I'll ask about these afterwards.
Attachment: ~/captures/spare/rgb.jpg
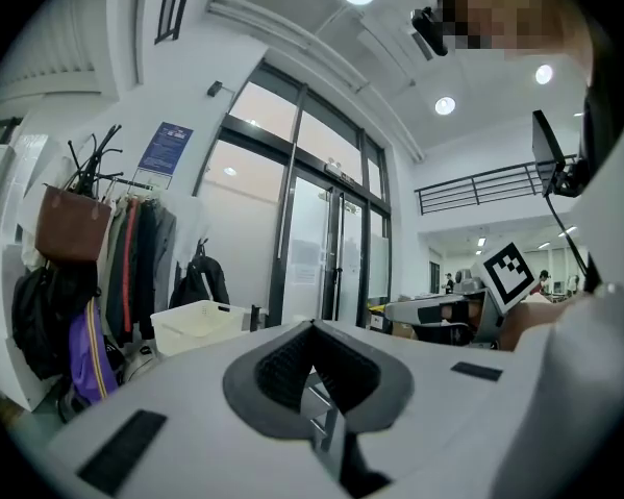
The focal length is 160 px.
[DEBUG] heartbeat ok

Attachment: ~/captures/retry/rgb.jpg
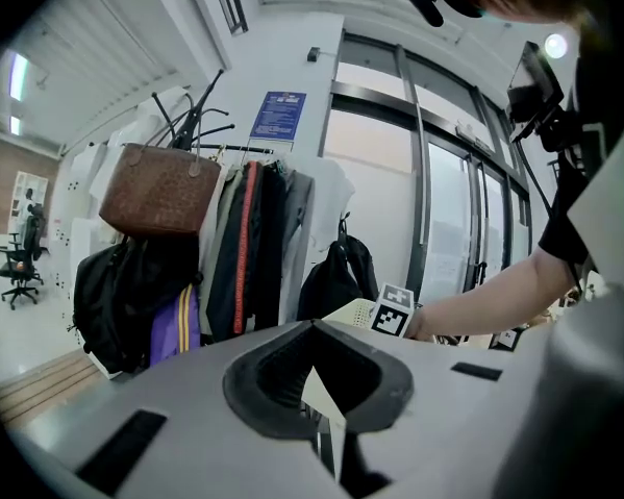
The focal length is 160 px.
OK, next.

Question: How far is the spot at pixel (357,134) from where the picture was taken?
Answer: Depth: 1.23 m.

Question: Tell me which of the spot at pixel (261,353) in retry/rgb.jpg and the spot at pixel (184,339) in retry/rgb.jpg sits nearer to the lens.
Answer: The nearer one is the spot at pixel (261,353) in retry/rgb.jpg.

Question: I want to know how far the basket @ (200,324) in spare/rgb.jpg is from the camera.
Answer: Estimated at 0.65 m.

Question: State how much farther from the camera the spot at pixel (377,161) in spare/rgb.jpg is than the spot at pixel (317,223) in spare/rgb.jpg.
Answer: 1.46 m.

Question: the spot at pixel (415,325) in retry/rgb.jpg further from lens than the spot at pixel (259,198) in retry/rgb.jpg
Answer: No

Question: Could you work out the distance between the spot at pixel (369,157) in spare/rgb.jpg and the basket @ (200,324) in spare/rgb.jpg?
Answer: 4.11 m

